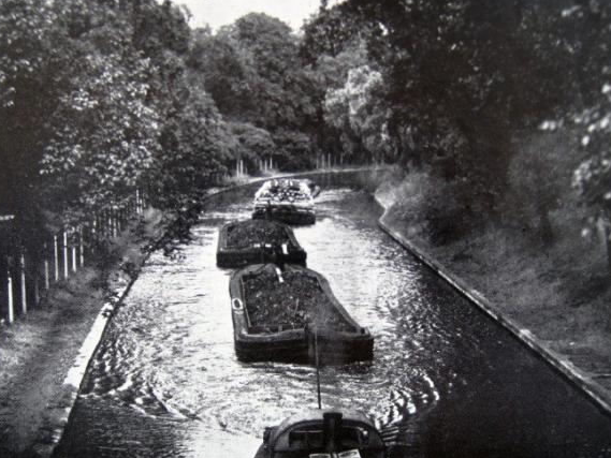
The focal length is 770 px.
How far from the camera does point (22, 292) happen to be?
12841mm

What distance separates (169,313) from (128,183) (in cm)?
282

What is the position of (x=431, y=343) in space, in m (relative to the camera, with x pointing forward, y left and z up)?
(13.08, -2.13, -1.95)

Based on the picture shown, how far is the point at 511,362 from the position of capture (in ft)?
39.0

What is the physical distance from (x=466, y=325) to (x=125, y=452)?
7.44 m

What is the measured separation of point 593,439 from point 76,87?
919 cm

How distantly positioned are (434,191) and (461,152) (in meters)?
4.19

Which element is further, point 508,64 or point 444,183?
point 444,183

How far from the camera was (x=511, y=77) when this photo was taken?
9.29 meters

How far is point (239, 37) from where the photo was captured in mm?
46925

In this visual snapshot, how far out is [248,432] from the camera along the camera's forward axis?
30.5 feet

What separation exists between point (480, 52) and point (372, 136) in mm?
21940

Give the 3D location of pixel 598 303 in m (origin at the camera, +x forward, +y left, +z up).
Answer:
(13.00, -4.92, -1.24)

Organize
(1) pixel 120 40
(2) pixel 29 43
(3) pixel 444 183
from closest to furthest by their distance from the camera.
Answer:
(2) pixel 29 43 → (1) pixel 120 40 → (3) pixel 444 183

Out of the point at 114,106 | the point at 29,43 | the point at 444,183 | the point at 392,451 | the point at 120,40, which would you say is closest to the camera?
the point at 392,451

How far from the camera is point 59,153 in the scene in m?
12.0

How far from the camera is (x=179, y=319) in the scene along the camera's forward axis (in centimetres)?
1448

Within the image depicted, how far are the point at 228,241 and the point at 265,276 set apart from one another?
5.59 meters

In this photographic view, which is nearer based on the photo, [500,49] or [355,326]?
[500,49]

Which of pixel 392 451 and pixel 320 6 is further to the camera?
pixel 320 6

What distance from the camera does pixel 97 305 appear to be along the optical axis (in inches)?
574

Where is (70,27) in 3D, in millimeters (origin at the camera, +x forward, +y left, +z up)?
(17748, 5500, 4723)

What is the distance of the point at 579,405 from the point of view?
994 cm
